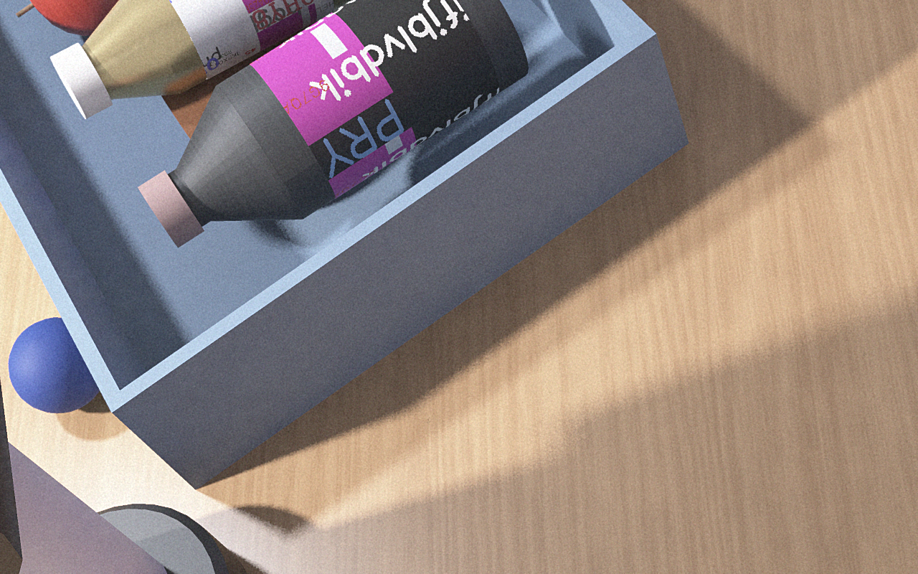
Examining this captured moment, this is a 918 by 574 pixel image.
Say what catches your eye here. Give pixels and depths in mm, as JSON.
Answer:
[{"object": "ball", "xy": [50, 369], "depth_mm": 666}]

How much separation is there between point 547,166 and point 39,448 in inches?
10.36

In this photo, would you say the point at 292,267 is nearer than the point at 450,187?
No

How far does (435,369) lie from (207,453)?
4.00 inches

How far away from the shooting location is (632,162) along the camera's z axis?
66.2 centimetres

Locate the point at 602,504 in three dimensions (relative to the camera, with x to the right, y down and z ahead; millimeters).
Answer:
(56, 84, 599)

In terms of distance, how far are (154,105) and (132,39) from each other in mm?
130

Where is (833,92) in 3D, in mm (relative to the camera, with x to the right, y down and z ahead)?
(161, -84, 665)

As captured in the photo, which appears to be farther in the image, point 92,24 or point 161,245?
point 92,24

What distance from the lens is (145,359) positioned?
698 mm

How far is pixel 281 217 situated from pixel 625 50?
0.514 ft

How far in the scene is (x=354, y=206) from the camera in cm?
70.8

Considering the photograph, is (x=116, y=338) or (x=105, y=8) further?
(x=105, y=8)

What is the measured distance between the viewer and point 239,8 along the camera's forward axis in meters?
0.659

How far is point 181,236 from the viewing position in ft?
2.080

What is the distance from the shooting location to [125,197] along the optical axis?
2.471ft

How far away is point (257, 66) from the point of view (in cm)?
63.1

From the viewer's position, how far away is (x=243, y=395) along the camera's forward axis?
632 mm
